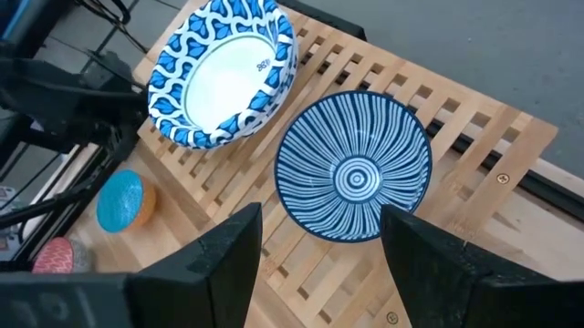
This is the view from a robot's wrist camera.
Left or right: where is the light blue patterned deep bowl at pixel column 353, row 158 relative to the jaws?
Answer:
Right.
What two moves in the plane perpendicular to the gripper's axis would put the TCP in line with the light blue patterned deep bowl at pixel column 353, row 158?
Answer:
Right: 0.042 metres; down: 0.035 metres.
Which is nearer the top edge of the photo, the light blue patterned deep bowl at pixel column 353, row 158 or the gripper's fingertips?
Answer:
The light blue patterned deep bowl at pixel column 353, row 158.
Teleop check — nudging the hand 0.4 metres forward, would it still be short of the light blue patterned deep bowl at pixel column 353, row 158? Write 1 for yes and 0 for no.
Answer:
0
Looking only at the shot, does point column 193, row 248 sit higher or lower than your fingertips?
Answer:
Lower.
